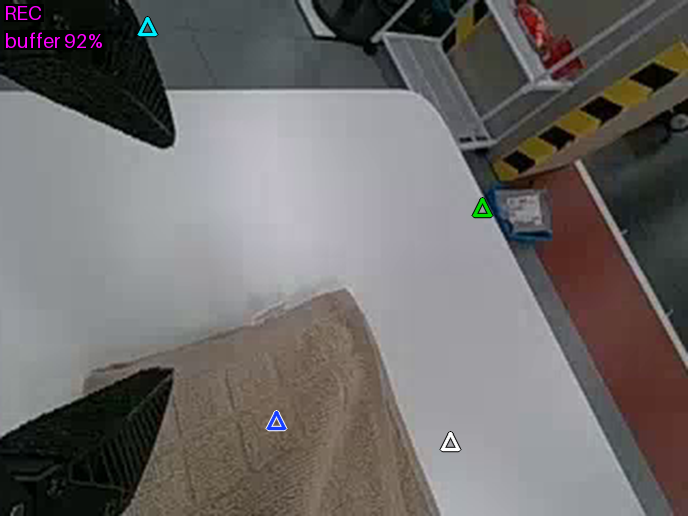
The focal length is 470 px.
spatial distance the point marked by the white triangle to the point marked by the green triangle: 21.6 cm.
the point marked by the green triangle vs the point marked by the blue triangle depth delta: 17.9 cm.
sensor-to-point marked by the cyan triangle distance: 135.7 cm.
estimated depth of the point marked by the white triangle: 31.2 cm.
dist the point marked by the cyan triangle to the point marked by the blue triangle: 144.5 cm.
